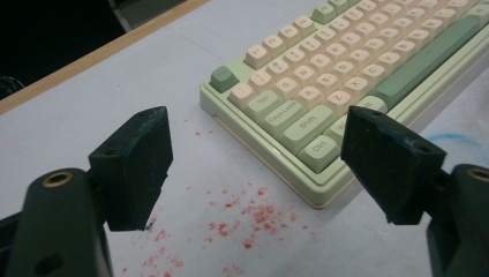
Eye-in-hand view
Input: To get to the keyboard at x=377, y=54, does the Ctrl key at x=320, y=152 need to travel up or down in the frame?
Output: up
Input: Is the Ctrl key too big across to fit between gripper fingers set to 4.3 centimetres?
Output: nope
